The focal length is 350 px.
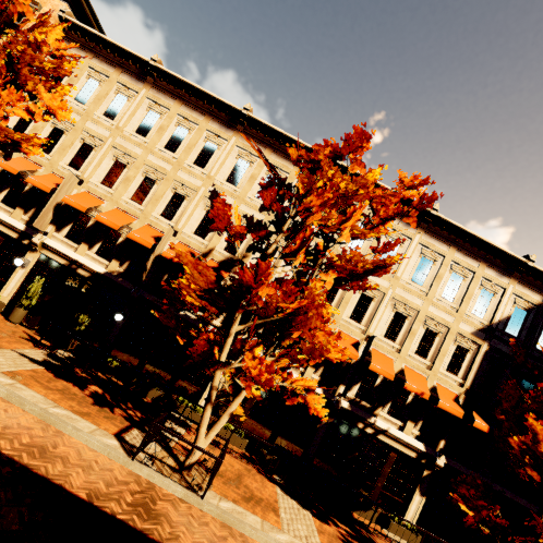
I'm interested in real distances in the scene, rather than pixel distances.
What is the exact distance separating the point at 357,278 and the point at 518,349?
610 cm

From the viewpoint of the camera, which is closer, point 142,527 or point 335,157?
point 142,527

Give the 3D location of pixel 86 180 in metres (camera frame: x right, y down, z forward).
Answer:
(-8.56, -4.16, 16.72)

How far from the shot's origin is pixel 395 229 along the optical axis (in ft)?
55.3

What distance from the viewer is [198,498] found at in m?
8.06

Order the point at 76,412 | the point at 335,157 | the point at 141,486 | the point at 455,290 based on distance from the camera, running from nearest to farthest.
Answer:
the point at 141,486 → the point at 76,412 → the point at 335,157 → the point at 455,290

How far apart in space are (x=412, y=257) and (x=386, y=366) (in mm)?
5465

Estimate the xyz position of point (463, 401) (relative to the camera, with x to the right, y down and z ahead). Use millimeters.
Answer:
(8647, 5868, 15104)

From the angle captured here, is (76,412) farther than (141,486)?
Yes

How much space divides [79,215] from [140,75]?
24.7 feet

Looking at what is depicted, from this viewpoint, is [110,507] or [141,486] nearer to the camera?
[110,507]

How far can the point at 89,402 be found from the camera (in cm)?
1047

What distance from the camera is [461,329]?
1584 centimetres

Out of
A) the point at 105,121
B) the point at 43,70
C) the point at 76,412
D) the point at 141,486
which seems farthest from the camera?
the point at 105,121

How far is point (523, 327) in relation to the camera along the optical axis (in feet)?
53.0

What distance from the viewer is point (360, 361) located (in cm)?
1474

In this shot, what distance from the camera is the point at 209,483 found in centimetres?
817

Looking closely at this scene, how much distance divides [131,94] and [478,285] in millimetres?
19129

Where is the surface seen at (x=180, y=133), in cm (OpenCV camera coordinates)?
(-441, -663, 1768)

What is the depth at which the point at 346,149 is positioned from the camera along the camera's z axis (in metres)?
10.4

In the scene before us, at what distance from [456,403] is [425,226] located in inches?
323

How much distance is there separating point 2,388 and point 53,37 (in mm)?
11609

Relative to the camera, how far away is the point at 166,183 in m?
16.8
